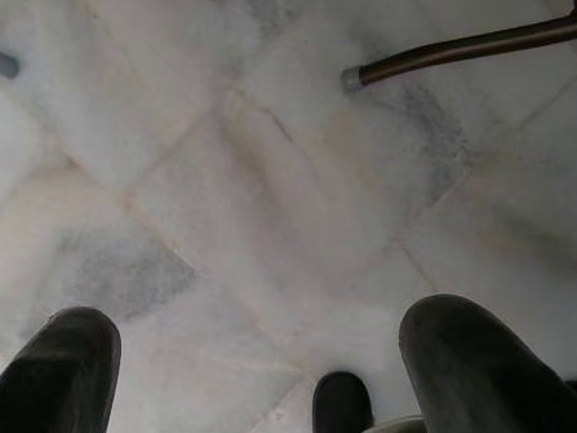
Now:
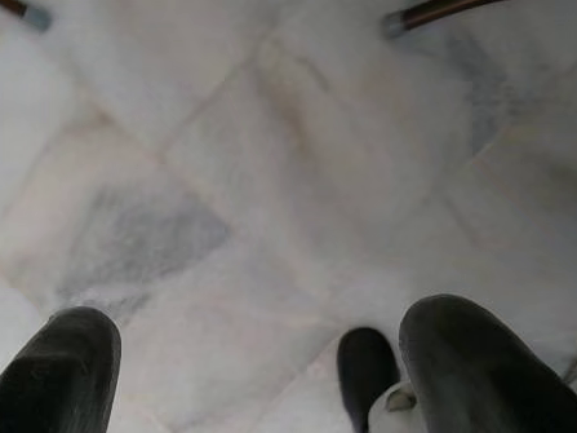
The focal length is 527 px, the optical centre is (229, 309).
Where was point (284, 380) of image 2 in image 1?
[247, 425]
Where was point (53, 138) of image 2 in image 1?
[20, 182]
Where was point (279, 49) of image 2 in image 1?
[243, 100]
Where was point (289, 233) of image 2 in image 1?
[253, 278]
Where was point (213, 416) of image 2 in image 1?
out of view
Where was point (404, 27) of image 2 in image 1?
[361, 83]
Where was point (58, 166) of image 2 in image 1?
[24, 209]
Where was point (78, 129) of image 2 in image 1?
[44, 174]
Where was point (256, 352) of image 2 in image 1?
[219, 396]
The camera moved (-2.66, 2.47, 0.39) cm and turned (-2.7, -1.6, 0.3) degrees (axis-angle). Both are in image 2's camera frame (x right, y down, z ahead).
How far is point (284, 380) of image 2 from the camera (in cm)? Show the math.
In image 1: (247, 425)
Lens distortion: small
Corrected for the turn = (247, 425) rotated by (2.7, 1.6, -0.3) degrees = (262, 399)
Disparity in x = 262 - 284 = -22 px
Pixels from centre = 262 - 229 = 33 px
Depth = (focal length × move right - pixels from centre × move ahead) / disparity = (527 × (-2.66) - 33 × 0.39) / (-22) = (-1401.82 - 12.87) / (-22) = -1414.69 / (-22) = 64.3 cm
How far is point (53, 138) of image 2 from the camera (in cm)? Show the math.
In image 1: (20, 182)
Lens distortion: small
Corrected for the turn = (20, 182) rotated by (2.7, 1.6, -0.3) degrees = (34, 158)
Disparity in y = 158 - 138 = 20 px
Pixels from centre = 158 - 309 = -151 px
Depth = (focal length × move down - pixels from centre × move ahead) / disparity = (527 × 2.47 - (-151) × 0.39) / 20 = (1301.69 - (-58.89)) / 20 = 1360.58 / 20 = 68.0 cm
